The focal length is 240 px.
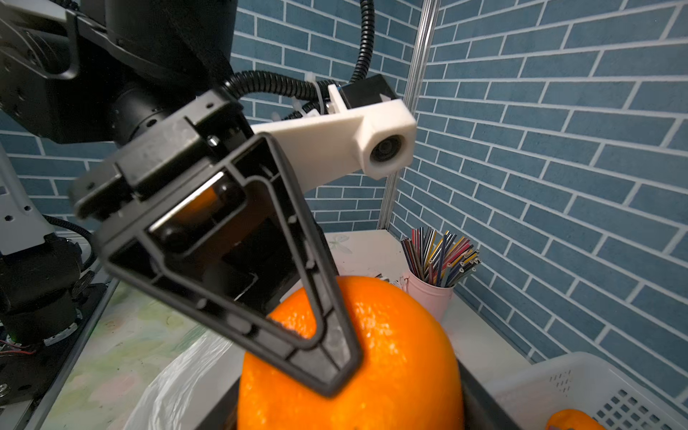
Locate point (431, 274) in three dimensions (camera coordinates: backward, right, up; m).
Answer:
(-0.446, 0.151, -0.085)

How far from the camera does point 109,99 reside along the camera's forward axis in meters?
0.135

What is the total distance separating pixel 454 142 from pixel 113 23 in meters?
0.666

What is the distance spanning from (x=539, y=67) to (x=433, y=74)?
290 millimetres

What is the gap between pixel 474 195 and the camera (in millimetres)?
593

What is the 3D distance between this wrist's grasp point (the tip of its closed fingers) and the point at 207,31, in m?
0.146

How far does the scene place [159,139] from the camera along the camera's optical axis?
0.265 ft

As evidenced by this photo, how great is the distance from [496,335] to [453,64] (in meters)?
0.623

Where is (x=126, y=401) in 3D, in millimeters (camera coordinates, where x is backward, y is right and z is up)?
(-304, -283, -208)

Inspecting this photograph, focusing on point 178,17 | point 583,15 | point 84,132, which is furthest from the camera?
point 583,15

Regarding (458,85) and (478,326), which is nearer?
(478,326)

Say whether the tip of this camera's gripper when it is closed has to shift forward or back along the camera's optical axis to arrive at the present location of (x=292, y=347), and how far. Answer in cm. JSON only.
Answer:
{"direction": "back", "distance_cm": 2.8}

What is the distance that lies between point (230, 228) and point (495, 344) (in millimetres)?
567

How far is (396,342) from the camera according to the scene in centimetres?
6.7

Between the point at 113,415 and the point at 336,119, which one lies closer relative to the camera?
the point at 336,119

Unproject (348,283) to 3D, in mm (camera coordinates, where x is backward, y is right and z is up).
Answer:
(-81, 0, -19)

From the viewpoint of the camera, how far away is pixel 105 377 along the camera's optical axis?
324 mm

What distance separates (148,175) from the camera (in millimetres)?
75

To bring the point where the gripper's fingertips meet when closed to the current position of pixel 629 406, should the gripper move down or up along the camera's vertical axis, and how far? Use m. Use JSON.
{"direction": "down", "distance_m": 0.173}

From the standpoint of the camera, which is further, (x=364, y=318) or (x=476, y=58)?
(x=476, y=58)

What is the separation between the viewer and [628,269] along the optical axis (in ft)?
1.197

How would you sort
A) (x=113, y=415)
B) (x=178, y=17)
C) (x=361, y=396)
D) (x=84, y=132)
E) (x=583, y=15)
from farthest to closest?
(x=583, y=15) > (x=113, y=415) > (x=84, y=132) > (x=178, y=17) > (x=361, y=396)

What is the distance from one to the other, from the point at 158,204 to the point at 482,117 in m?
0.655

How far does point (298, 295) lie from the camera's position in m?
0.083

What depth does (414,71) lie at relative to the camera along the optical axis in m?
0.725

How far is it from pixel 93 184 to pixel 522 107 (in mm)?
630

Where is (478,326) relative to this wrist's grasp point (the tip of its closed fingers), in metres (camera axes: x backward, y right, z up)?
(-0.427, 0.278, -0.154)
